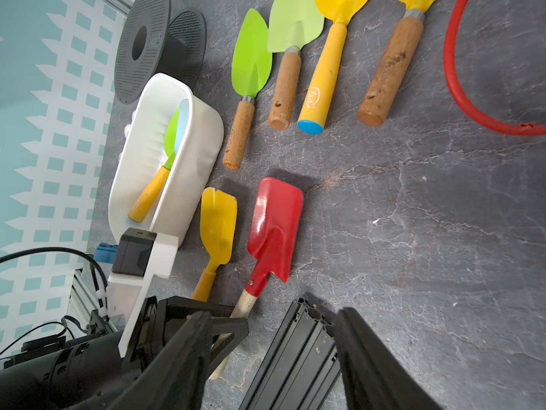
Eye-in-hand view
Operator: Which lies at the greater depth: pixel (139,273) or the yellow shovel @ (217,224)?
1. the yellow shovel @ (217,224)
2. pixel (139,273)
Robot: 1
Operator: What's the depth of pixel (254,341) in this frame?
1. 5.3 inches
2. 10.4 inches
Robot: 2
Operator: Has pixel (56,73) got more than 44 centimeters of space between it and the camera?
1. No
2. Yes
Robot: 2
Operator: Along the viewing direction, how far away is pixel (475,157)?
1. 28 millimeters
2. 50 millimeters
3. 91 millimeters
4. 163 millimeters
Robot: 4
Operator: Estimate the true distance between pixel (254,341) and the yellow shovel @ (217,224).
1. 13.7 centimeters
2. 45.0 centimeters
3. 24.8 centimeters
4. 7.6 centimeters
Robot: 1
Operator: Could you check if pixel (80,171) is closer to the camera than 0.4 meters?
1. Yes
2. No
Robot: 2
